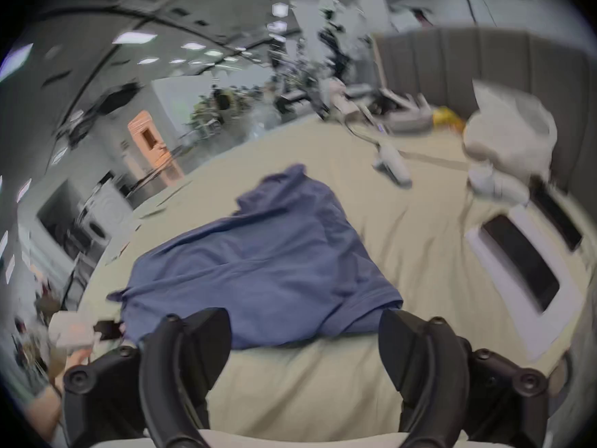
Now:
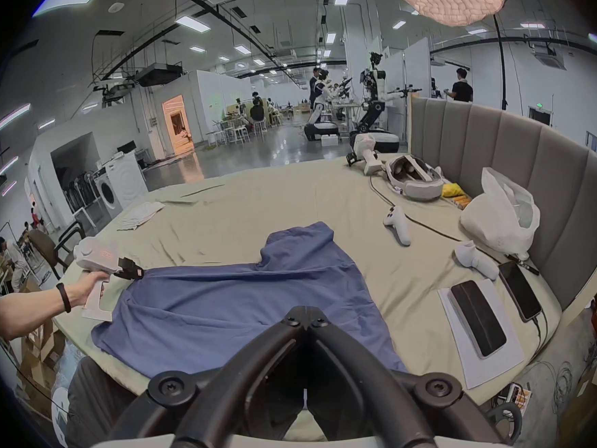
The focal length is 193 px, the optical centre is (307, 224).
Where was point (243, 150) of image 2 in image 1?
[219, 142]
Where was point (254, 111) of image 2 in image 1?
[220, 102]
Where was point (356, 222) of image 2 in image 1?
[340, 173]
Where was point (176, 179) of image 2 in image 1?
[159, 190]
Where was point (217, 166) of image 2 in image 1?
[198, 164]
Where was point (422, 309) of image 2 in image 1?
[451, 263]
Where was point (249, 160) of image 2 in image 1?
[227, 149]
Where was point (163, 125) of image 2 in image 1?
[134, 145]
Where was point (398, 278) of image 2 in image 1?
[409, 228]
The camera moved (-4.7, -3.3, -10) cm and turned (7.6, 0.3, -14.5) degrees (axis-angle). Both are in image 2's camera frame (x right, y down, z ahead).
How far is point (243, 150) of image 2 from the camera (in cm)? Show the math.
In image 1: (219, 142)
Lens distortion: too large to triangulate
Estimated depth ≈ 417.9 cm
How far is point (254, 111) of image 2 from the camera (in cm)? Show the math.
In image 1: (220, 102)
Lens distortion: too large to triangulate
Estimated depth ≈ 547.8 cm
